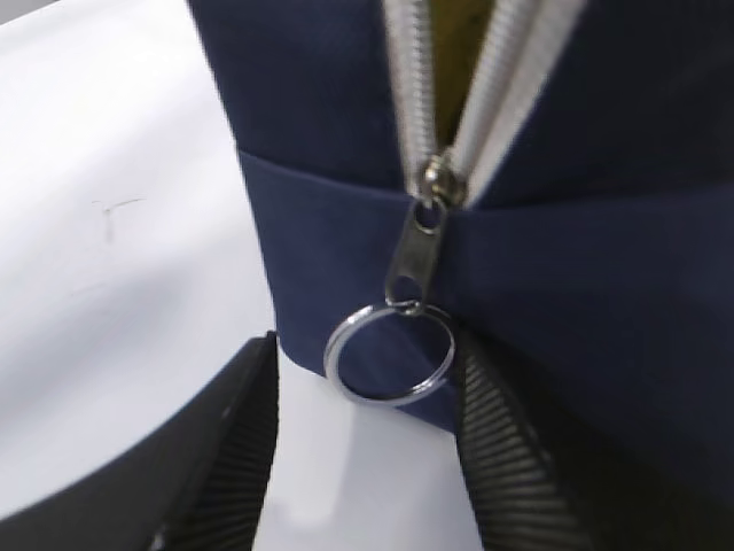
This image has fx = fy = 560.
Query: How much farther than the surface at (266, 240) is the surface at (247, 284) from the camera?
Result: 10.1 cm
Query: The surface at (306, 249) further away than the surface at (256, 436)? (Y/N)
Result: Y
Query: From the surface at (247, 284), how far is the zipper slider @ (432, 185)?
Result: 15.8 cm
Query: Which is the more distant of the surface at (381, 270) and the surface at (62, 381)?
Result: the surface at (62, 381)
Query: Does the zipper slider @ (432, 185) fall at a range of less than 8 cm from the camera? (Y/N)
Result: N
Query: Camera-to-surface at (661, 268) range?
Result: 10.0 cm
